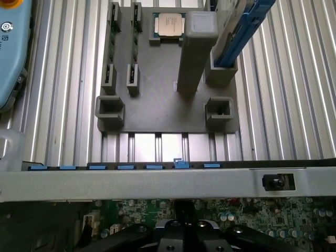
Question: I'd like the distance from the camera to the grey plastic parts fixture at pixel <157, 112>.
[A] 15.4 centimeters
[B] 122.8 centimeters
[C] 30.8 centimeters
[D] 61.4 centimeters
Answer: C

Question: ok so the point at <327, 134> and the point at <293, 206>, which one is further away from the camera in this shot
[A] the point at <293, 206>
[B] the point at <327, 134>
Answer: B

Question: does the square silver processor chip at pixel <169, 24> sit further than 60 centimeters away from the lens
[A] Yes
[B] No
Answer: B

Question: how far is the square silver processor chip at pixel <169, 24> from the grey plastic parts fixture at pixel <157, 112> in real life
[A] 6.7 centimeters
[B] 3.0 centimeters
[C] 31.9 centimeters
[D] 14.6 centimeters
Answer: D

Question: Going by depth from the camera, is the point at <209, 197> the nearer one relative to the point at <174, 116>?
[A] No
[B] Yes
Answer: B

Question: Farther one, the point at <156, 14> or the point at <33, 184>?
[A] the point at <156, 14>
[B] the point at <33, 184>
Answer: A

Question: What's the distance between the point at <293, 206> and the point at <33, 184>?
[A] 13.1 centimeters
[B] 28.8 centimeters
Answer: B

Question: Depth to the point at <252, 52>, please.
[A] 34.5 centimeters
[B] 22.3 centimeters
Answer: A

